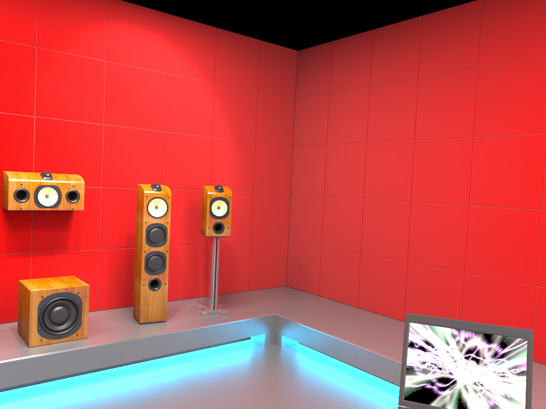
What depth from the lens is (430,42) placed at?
375cm

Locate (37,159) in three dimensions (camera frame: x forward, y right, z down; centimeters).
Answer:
(346, -173, -33)

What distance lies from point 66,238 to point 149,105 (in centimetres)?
127

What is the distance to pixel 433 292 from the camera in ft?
12.1

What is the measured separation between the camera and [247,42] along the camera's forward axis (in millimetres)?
4562

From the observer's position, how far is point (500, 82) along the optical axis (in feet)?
10.9

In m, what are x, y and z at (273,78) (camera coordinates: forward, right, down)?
(4.79, 0.01, -1.28)

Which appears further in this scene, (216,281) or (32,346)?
(216,281)

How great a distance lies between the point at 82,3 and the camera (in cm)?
359

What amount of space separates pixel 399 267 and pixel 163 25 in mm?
2850

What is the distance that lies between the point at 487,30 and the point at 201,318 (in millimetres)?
3030

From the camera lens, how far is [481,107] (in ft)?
11.2

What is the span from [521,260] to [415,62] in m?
1.74

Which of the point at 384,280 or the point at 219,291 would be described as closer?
the point at 384,280

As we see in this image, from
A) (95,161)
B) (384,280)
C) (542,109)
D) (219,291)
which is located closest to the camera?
(542,109)

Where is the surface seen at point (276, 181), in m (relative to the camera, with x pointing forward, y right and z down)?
(4.90, 0.04, -0.24)

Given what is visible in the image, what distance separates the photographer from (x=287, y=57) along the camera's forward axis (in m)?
4.89

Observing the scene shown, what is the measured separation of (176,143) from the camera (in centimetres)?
416

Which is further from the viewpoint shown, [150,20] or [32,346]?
[150,20]

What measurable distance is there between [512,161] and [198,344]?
258 centimetres

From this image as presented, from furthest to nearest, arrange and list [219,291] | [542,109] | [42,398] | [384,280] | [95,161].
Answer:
[219,291]
[384,280]
[95,161]
[542,109]
[42,398]

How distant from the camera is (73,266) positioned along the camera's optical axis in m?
3.67

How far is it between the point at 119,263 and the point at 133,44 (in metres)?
1.80
